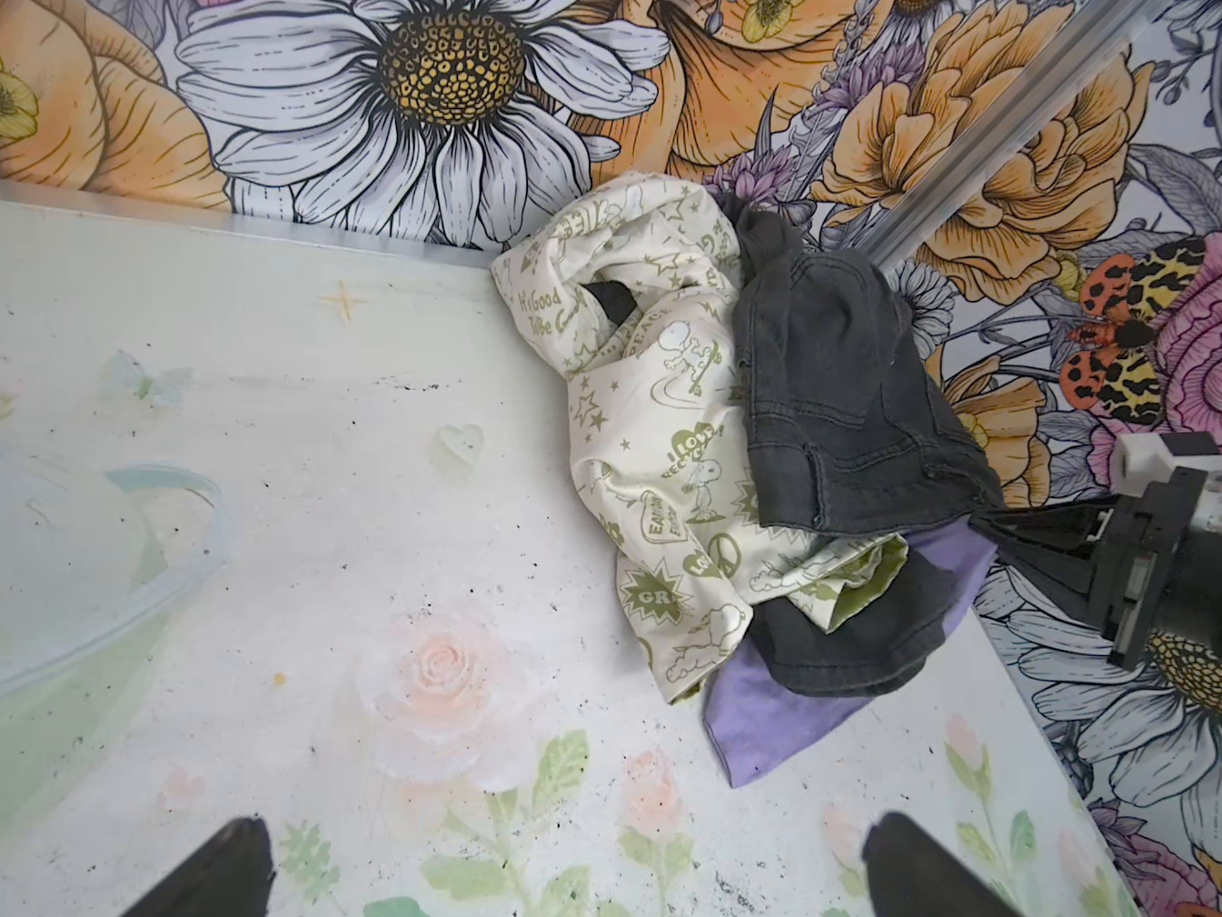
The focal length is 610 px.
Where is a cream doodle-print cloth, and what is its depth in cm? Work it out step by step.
Location: (657, 395)
Opposite edges: (588, 195), (773, 597)
Span in pixels = sqrt((773 - 588)**2 + (597 - 195)**2) = 443 px
Actual span ~ 30.3 cm
Distance from the camera = focal length * actual span / span in pixels = 610 * 30.3 / 443 = 41.7 cm
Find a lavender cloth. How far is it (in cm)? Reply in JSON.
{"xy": [760, 721], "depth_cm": 44.3}
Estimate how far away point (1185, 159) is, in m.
0.54
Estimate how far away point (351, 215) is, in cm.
51.1
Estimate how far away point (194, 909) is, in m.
0.07
